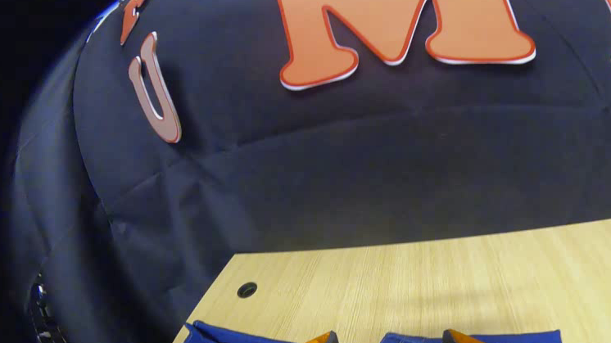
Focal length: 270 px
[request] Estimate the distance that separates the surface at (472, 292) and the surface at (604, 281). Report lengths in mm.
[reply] roughly 249 millimeters
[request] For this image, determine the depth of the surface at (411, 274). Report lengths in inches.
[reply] That's 15.6 inches.
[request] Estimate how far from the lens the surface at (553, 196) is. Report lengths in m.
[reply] The surface at (553, 196) sits about 0.292 meters away.
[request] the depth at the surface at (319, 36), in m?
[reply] Roughly 0.312 meters.
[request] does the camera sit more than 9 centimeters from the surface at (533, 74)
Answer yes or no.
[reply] yes
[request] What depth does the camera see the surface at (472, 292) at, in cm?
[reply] It's roughly 29.8 centimeters from the lens.
